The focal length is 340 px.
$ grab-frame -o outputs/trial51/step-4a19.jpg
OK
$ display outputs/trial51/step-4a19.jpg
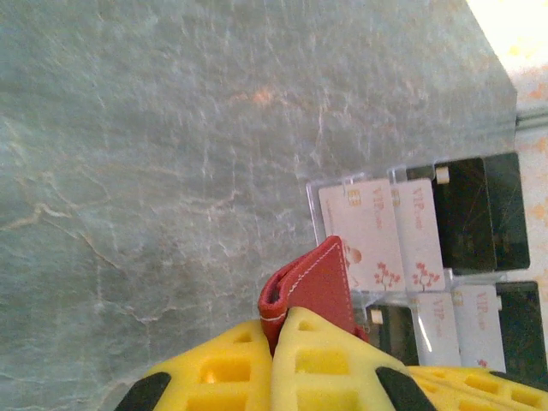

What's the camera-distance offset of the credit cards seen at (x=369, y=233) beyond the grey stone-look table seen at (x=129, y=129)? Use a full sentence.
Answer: The extra depth of the credit cards seen at (x=369, y=233) over the grey stone-look table seen at (x=129, y=129) is 0.077 metres.
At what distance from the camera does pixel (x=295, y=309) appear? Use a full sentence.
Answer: The z-distance from the camera to pixel (x=295, y=309) is 0.092 metres.
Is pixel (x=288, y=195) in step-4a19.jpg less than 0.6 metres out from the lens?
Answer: yes
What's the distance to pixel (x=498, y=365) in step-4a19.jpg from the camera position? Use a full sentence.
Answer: The distance from the camera to pixel (x=498, y=365) in step-4a19.jpg is 0.259 metres.
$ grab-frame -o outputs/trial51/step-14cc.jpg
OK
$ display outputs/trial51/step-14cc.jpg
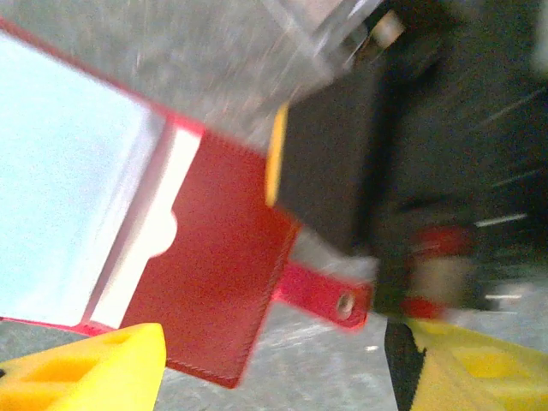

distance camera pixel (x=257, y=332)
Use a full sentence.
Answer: The camera sees pixel (x=257, y=332) at a depth of 0.162 metres.
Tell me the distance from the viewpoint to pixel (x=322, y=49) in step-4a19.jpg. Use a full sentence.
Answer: From the lens, pixel (x=322, y=49) in step-4a19.jpg is about 0.281 metres away.
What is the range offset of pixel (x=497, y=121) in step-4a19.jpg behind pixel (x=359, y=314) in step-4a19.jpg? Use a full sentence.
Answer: Compared with pixel (x=359, y=314) in step-4a19.jpg, pixel (x=497, y=121) in step-4a19.jpg is farther from the lens by 0.294 metres.
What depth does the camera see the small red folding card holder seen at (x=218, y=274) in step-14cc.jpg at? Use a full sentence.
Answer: The estimated depth of the small red folding card holder seen at (x=218, y=274) in step-14cc.jpg from the camera is 0.159 metres.
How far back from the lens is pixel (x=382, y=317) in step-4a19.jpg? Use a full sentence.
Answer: The depth of pixel (x=382, y=317) in step-4a19.jpg is 0.266 metres.
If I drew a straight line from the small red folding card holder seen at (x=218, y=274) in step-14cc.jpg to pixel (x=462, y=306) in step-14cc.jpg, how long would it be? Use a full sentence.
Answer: Pixel (x=462, y=306) in step-14cc.jpg lies at a distance from the small red folding card holder seen at (x=218, y=274) in step-14cc.jpg of about 0.114 metres.
